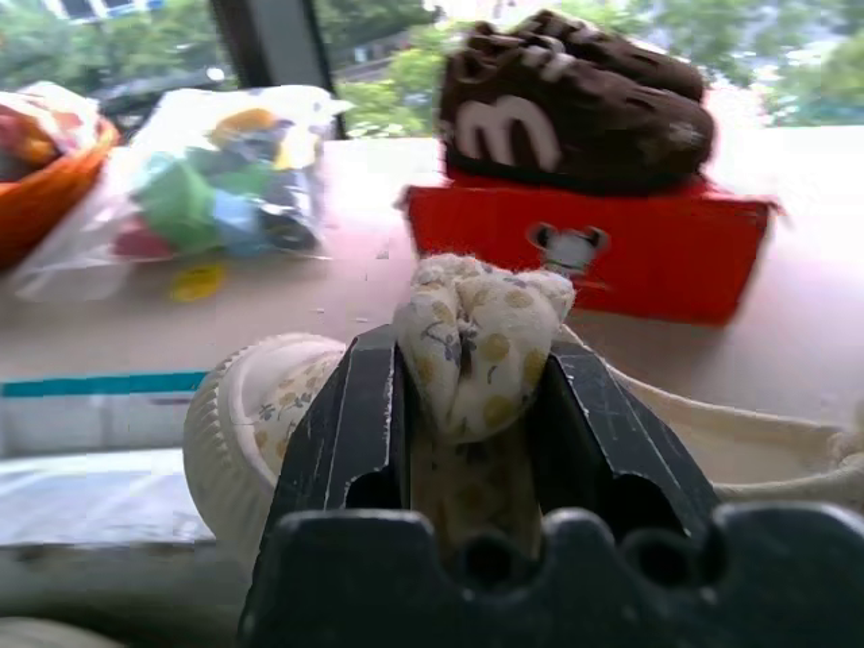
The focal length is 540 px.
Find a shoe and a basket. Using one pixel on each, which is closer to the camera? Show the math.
Shoe: at (562, 142), depth ≈ 28.6 cm
Basket: at (34, 203), depth ≈ 46.1 cm
Depths: 28.6 < 46.1
Answer: shoe
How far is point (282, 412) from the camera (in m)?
0.129
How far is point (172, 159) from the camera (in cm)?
43.2
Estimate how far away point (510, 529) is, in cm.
8.2
